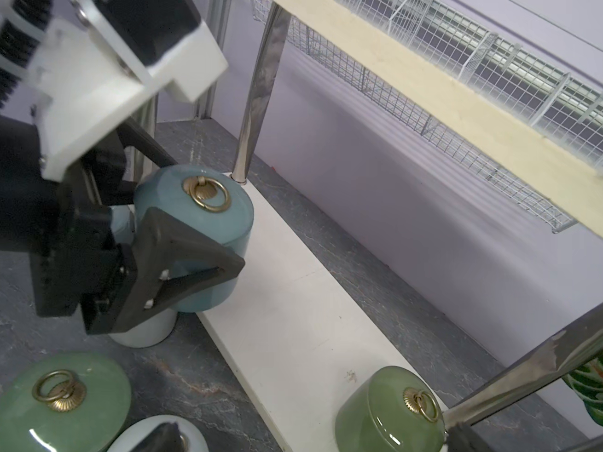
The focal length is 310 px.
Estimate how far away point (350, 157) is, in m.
0.638
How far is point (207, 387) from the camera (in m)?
0.356
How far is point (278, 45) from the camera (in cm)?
37.4
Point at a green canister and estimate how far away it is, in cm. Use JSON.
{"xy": [388, 421], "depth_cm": 25.6}
